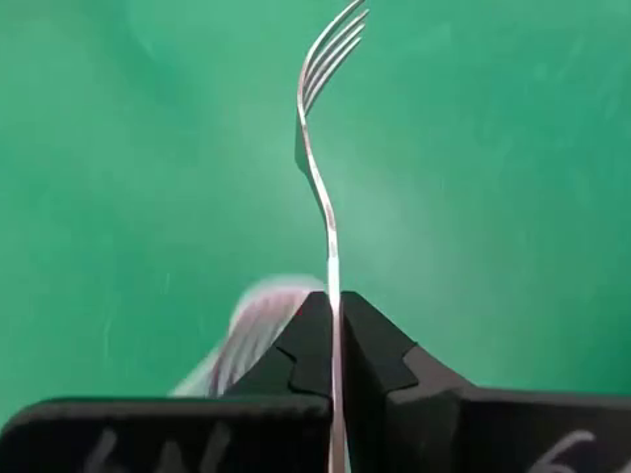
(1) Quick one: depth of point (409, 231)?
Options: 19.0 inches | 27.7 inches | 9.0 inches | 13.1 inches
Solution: 9.0 inches
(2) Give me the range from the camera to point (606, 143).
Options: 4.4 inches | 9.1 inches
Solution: 9.1 inches
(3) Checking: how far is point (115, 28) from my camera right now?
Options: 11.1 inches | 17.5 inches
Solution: 11.1 inches
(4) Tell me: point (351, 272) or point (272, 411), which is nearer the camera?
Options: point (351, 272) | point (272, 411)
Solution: point (272, 411)
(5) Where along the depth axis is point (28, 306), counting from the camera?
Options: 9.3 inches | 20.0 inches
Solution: 9.3 inches
